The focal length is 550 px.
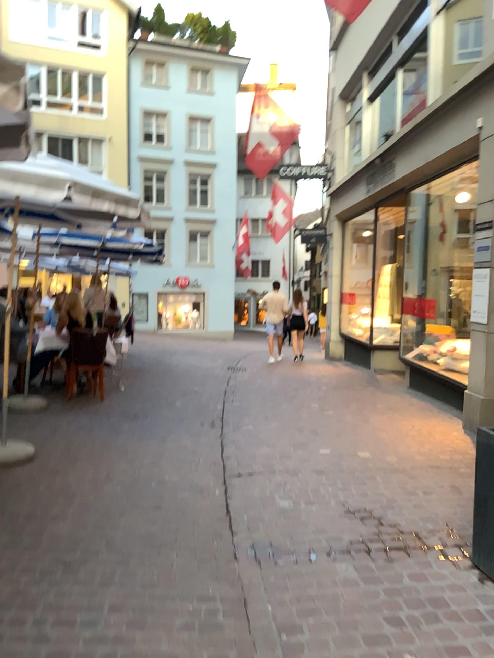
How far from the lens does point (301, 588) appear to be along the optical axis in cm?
257

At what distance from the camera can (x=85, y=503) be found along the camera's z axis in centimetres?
345

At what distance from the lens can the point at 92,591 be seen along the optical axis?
97.4 inches

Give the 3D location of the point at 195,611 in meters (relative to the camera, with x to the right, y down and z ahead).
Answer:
(-0.22, 1.24, 2.36)

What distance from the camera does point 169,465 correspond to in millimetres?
4312

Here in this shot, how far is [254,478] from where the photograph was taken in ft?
13.4

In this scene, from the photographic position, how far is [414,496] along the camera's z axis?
12.1 ft

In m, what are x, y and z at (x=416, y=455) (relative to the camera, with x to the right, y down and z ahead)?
(1.42, 1.11, 4.57)

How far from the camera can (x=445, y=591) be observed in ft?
8.37

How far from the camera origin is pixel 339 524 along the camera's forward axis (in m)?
3.27

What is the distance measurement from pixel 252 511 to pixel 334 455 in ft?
4.42

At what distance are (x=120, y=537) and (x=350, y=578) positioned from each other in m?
1.24

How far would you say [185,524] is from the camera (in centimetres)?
325

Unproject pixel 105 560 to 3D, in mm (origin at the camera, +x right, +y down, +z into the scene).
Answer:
(-705, 1198, 2760)
